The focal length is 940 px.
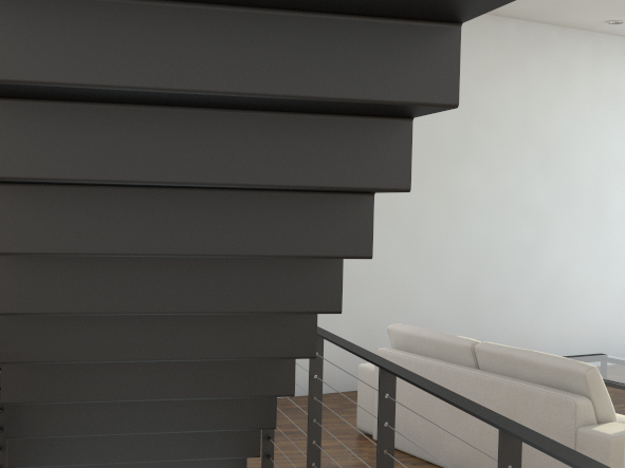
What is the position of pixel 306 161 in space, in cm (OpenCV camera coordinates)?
(-1, -16, 204)

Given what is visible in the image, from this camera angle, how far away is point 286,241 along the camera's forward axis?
2290mm

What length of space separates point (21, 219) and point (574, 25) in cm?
520

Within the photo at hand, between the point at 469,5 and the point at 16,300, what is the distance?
1.36m

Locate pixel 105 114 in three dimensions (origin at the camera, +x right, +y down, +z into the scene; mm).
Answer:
(-427, -246, 1922)

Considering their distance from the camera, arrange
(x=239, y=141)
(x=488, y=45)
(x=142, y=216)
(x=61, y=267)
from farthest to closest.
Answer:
(x=488, y=45)
(x=61, y=267)
(x=142, y=216)
(x=239, y=141)

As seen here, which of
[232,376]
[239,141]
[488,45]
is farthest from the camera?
[488,45]

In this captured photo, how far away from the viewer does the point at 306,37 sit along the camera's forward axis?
178 centimetres

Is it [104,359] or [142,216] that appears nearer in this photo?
[142,216]

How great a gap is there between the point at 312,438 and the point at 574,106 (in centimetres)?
422

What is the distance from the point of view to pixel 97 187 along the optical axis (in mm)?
2164

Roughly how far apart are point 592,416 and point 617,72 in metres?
4.00

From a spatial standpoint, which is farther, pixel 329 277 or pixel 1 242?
pixel 329 277

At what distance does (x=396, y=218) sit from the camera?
5831 mm

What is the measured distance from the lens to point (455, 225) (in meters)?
6.08

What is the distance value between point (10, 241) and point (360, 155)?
2.67ft

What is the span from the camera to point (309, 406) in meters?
3.15

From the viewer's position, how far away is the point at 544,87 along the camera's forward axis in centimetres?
644

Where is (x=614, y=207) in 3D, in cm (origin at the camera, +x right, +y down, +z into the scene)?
(220, -19, 686)

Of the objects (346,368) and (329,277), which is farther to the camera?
(346,368)

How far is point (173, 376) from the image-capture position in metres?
2.96

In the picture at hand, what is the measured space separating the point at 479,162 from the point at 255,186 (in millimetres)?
4343

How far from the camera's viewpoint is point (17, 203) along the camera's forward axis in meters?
2.12
